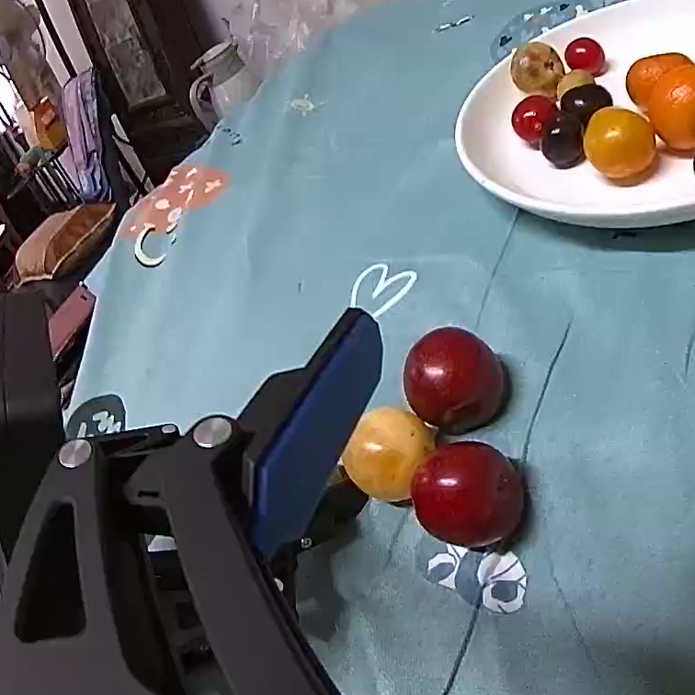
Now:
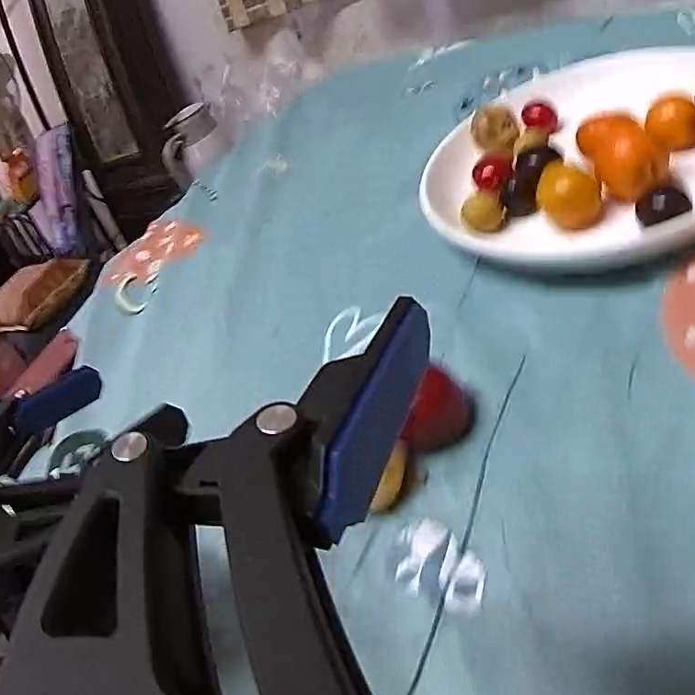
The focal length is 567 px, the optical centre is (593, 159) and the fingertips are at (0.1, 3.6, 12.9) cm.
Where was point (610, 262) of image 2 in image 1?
[665, 219]
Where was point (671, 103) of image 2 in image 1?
out of view
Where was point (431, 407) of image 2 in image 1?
[462, 380]
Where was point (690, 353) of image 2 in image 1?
out of view
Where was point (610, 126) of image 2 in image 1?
[665, 68]
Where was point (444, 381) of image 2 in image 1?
[476, 349]
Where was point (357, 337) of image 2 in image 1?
[383, 296]
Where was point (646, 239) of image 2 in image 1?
out of view
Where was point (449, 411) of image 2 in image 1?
[482, 384]
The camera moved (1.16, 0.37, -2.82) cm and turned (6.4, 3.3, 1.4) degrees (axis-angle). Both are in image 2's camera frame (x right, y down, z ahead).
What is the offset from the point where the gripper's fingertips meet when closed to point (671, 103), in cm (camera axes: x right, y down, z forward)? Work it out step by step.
Same point in image 1: out of view, so can't triangulate
Depth ≈ 36.6 cm
Right of the camera = (x − centre x) × depth / focal length = (671 − 593) × 36.6 / 567 = 5.0 cm
Down from the camera = (y − centre y) × depth / focal length = (103 − 159) × 36.6 / 567 = -3.6 cm
From the fingertips = (right, down, depth) − fingertips = (5.0, -3.6, 36.6) − (0.1, 3.6, 12.9) = (4.9, -7.2, 23.7) cm
Between the fingers? no
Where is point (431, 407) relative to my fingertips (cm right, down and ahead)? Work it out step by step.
Same point in image 1: (462, 380)
Lens distortion: too large to triangulate
Depth ≈ 21.5 cm
Right of the camera ≈ -6.8 cm
Down from the camera ≈ 10.4 cm
From the fingertips = (right, down, depth) − fingertips = (-6.8, 10.4, 21.5) − (0.1, 3.6, 12.9) = (-6.9, 6.8, 8.6) cm
Between the fingers? no
